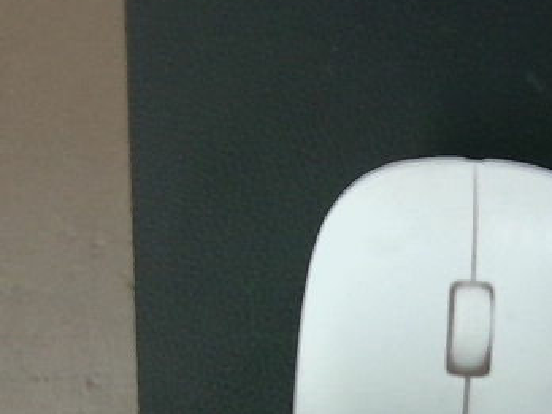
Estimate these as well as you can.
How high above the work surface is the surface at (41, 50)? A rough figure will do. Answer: Approximately 0.00 metres.
